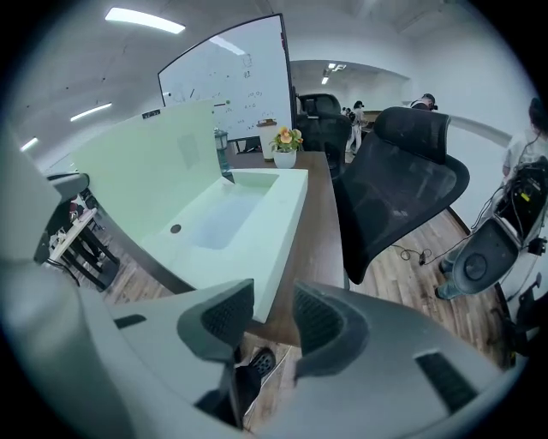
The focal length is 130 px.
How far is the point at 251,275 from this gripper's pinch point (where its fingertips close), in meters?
0.018

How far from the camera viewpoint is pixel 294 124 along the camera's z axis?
29.92 inches

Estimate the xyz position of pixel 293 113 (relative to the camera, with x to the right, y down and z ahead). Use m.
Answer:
(0.134, -0.684, 0.710)

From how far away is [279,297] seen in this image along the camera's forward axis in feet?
0.486

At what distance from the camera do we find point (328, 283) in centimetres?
15.4

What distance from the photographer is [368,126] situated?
10.306 ft

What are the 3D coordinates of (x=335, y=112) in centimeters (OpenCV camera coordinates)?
(44.3, -74.7, 71.8)

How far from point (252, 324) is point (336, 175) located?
1.288 m

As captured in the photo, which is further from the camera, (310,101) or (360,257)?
(310,101)

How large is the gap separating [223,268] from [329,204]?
0.847 ft

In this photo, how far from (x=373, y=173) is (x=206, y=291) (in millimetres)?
640

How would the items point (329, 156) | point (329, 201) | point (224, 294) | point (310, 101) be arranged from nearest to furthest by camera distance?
point (224, 294), point (329, 201), point (310, 101), point (329, 156)

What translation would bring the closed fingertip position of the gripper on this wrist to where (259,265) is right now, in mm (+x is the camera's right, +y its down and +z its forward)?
(-7, -6, 17)

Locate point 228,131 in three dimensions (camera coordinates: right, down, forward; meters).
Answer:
(-0.355, -0.683, 0.886)

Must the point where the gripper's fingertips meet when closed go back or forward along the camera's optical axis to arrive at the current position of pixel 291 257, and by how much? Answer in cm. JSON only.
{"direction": "forward", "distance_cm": 8.6}

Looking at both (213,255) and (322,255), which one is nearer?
(213,255)

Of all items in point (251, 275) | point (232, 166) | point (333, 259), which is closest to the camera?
point (251, 275)

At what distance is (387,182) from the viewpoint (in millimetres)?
381

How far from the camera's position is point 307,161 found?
20.89 inches

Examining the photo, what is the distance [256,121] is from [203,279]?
1015mm

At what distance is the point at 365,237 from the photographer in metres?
0.427

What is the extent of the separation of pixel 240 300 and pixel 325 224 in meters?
0.207

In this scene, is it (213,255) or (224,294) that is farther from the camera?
(213,255)

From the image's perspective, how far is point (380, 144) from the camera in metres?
0.422

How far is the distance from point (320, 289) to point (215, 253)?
107 mm

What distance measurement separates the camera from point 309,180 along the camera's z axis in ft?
1.272

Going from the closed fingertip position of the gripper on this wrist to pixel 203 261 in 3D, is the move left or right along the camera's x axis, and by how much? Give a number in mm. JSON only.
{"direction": "left", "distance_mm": 67}
